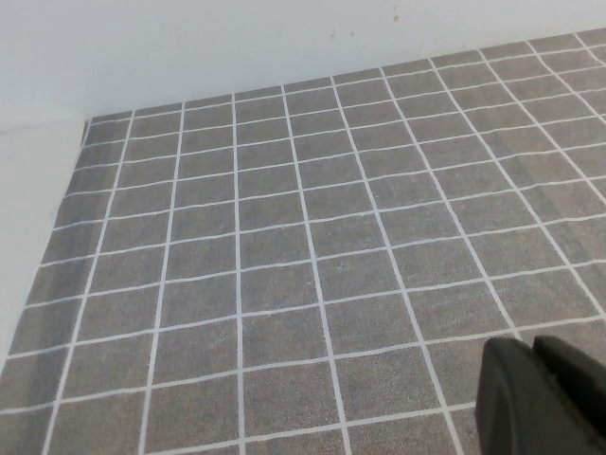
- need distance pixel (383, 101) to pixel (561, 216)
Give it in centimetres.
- About 22.1cm, straight-line.
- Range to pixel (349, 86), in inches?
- Maybe 23.2in.
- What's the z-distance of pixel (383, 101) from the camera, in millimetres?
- It's about 556mm away.
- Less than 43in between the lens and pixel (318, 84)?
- Yes.
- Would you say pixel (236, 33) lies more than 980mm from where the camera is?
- No.
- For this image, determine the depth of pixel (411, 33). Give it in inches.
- Pixel (411, 33) sits about 23.7in away.
